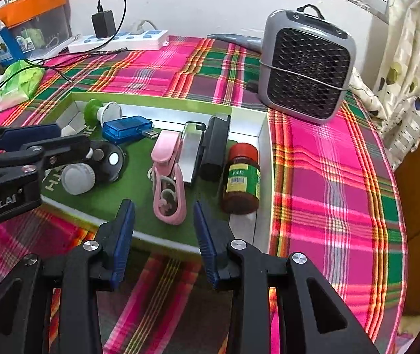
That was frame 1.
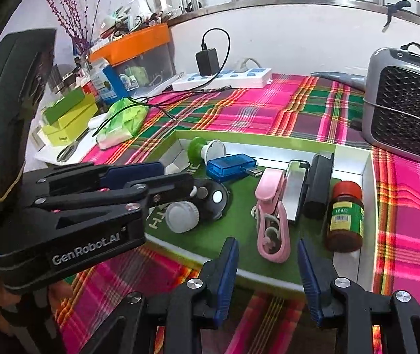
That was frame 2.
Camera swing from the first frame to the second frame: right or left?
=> Left
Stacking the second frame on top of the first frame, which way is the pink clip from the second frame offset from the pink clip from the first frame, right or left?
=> Right
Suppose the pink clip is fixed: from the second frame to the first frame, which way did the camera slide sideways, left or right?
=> Right
